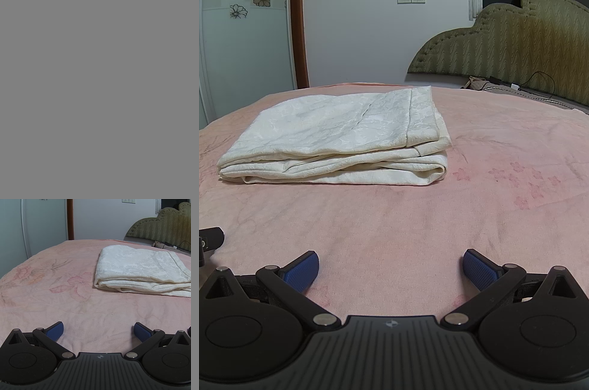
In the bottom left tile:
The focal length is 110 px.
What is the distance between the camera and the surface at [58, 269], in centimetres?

~28.3 centimetres

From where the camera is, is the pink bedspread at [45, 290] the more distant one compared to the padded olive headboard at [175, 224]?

no

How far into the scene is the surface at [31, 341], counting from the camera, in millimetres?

~80 millimetres

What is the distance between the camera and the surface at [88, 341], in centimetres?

~12.4 centimetres

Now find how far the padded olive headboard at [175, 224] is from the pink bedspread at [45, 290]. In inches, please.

~66.9 inches

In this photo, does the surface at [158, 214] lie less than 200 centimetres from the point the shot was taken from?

yes

